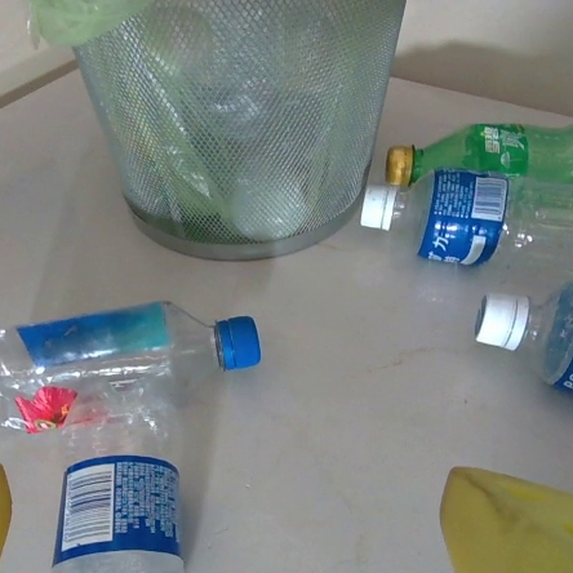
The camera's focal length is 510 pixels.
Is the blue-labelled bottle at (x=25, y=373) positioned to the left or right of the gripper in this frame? left
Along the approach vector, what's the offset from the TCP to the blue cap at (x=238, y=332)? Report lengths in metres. 0.185 metres
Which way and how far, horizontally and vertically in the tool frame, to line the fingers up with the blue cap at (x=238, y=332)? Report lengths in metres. right 0.007 metres, down 0.070 metres
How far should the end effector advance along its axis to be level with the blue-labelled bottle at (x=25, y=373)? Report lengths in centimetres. 16.1 centimetres
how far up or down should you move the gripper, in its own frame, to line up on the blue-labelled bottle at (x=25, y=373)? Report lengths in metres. down 0.083 metres
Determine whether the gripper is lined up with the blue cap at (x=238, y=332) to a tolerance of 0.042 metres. no
